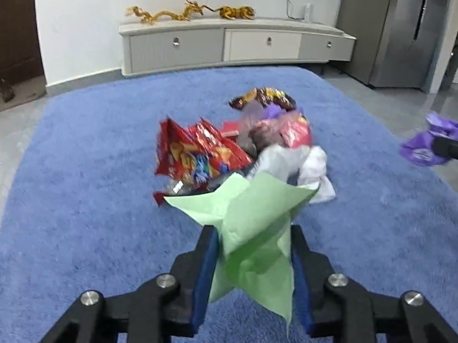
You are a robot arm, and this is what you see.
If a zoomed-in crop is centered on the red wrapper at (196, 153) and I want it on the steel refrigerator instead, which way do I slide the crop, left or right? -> Right.
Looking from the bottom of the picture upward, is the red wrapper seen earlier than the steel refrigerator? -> Yes.
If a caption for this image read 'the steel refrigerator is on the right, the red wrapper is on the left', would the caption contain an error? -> No.
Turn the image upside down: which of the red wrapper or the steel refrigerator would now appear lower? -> The steel refrigerator.
